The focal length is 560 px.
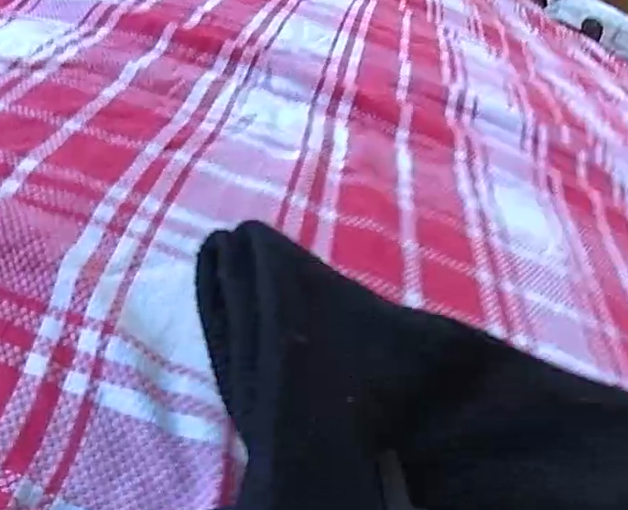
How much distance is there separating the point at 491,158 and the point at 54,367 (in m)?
0.317

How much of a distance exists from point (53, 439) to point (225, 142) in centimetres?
17.0

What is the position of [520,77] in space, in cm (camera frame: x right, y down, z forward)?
(22.4, -20.1, 56.7)

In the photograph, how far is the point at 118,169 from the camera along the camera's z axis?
22.1 centimetres

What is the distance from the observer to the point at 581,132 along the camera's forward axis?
51.0cm

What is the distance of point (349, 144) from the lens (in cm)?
31.4

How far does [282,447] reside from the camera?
10.6 centimetres

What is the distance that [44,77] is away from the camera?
257mm

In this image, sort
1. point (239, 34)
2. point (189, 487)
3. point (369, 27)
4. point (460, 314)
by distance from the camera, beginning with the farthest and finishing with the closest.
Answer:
point (369, 27), point (239, 34), point (460, 314), point (189, 487)

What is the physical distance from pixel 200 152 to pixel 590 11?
150.3cm

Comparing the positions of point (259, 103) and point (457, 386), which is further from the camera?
point (259, 103)

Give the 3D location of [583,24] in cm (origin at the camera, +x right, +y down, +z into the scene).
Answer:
(72.4, -65.1, 131.4)

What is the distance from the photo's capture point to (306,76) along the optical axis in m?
0.363

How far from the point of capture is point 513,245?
0.299 meters

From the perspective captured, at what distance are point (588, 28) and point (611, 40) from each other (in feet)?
0.261

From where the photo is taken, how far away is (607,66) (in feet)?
3.461

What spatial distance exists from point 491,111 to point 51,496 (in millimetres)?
426

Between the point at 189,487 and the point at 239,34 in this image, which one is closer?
the point at 189,487

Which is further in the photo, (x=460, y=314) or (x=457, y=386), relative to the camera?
(x=460, y=314)

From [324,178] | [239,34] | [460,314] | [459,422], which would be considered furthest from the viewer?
[239,34]

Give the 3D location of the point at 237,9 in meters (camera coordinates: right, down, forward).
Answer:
(-0.062, -0.202, 0.425)

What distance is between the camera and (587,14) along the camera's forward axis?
1324mm

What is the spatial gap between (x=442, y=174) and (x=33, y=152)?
22.7 centimetres
